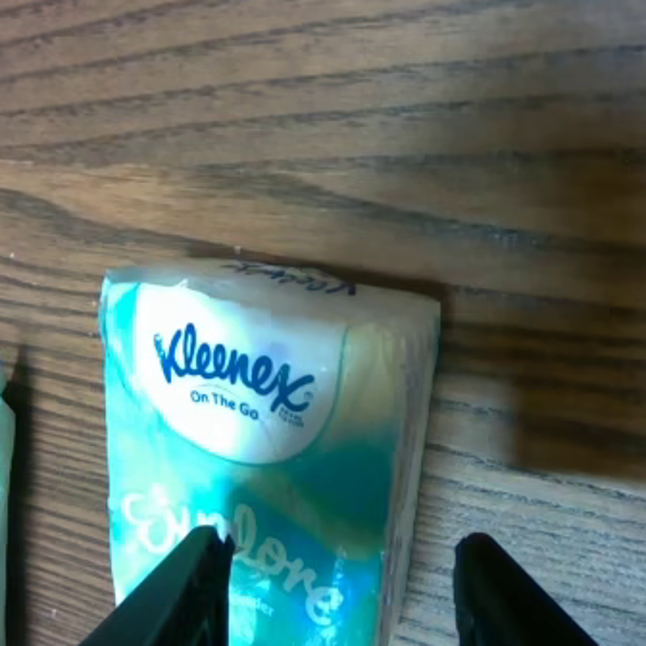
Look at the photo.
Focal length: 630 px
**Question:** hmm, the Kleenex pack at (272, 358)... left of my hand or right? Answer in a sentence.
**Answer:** The answer is left.

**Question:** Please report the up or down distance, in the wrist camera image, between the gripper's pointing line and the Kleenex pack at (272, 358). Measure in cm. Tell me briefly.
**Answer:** A correction of 3.2 centimetres up.

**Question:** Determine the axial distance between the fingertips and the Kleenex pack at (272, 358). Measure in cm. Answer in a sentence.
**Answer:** The Kleenex pack at (272, 358) is 0.6 centimetres ahead.

